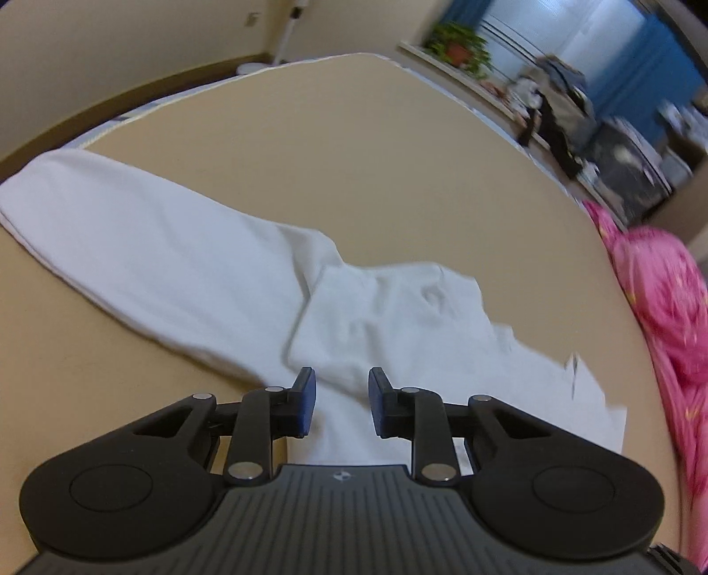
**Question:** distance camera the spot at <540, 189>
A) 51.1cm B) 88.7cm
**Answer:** B

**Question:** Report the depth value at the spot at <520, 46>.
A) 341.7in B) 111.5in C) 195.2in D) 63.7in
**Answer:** D

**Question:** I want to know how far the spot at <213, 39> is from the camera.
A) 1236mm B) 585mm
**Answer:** A

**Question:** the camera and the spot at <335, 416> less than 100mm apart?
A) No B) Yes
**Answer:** A

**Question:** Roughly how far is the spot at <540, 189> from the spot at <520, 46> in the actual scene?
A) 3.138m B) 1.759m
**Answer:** B

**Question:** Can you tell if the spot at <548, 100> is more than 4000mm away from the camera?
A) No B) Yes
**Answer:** A

